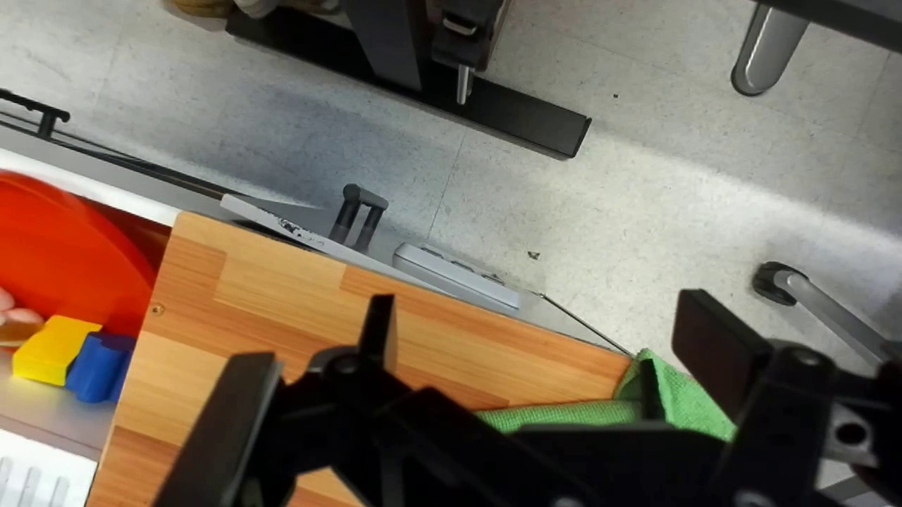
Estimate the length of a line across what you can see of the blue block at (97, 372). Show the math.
Real span ≈ 4.8 cm
Endpoints: (88, 402), (109, 334)
Span in the image = √((109 − 88)² + (402 − 334)²) = 71 px
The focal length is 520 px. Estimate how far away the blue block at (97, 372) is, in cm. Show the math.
Depth = focal length × real span / span in the image = 520 × 4.8 / 71 = 35.2 cm
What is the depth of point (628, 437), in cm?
9.7
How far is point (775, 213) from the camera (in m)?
0.882
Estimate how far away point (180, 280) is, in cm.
31.3
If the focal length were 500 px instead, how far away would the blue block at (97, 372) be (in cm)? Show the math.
Depth = focal length × real span / span in the image = 500 × 4.8 / 71 = 33.8 cm
